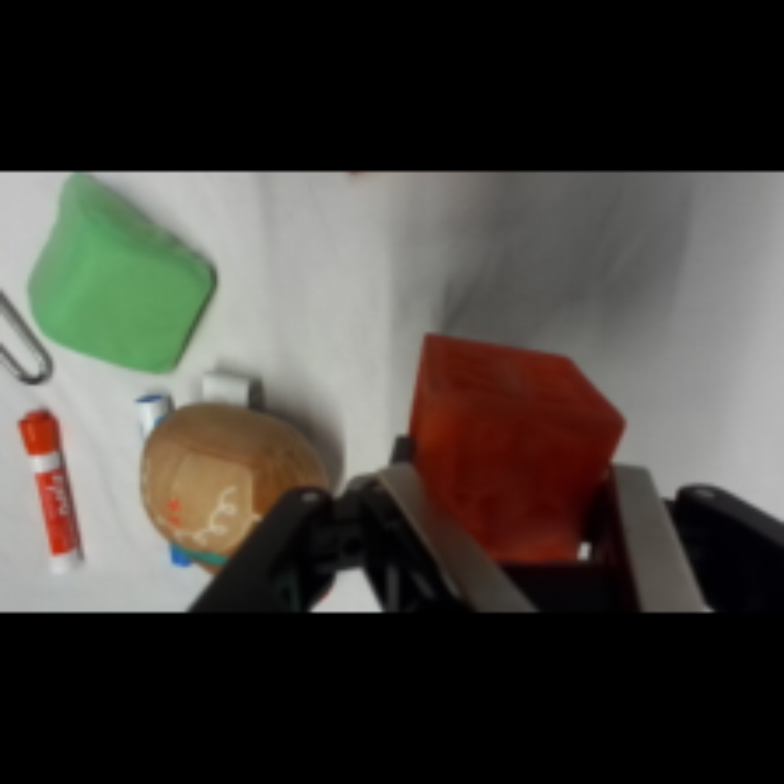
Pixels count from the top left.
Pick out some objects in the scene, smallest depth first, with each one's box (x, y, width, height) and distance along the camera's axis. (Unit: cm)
brown round pouch: [140, 402, 189, 172]; 20.1 cm
green bean bag: [28, 175, 186, 199]; 21.7 cm
blue marker: [136, 396, 56, 171]; 26.4 cm
metal carabiner: [0, 294, 52, 91]; 27.0 cm
red marker: [21, 413, 59, 161]; 28.1 cm

